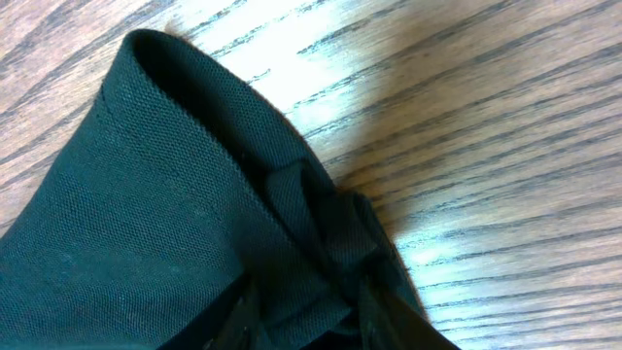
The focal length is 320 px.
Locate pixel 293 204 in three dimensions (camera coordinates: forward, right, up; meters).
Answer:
(0.091, -0.004, -0.009)

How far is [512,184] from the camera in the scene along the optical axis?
0.090 m

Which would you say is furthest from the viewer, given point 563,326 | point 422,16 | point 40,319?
point 40,319

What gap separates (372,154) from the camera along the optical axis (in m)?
0.092

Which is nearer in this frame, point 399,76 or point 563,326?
point 399,76

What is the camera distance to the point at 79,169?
0.102m

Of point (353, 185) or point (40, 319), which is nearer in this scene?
point (353, 185)

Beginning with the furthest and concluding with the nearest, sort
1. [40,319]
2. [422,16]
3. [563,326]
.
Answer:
[40,319]
[563,326]
[422,16]

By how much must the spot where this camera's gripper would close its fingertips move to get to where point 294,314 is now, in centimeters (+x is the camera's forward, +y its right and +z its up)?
(0.4, -0.4, -0.9)

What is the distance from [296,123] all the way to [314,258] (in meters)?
0.040

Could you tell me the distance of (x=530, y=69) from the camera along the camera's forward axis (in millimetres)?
78

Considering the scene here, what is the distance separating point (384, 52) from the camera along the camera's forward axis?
0.082 meters

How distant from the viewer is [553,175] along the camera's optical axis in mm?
87

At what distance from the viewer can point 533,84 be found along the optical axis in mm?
79

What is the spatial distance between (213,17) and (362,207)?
2.71 inches

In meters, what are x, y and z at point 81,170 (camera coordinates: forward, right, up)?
(0.102, -0.074, 0.001)

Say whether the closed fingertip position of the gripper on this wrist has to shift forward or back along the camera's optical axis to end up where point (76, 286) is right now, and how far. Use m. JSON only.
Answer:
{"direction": "forward", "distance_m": 0.029}

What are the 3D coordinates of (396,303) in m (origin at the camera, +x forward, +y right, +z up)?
(0.071, 0.020, -0.029)

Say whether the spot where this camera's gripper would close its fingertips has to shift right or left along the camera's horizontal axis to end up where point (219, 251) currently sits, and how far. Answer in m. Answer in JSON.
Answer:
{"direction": "left", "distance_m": 0.030}

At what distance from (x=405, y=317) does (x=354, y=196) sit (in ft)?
0.129

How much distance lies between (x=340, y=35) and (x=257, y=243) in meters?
0.064

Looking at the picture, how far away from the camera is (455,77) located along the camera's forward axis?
3.21 inches

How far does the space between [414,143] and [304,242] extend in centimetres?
4.3

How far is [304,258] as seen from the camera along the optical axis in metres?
0.093

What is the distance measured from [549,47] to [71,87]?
5.35 inches

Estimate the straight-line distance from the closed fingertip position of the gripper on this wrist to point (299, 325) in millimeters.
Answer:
14

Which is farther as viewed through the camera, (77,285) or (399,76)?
(77,285)
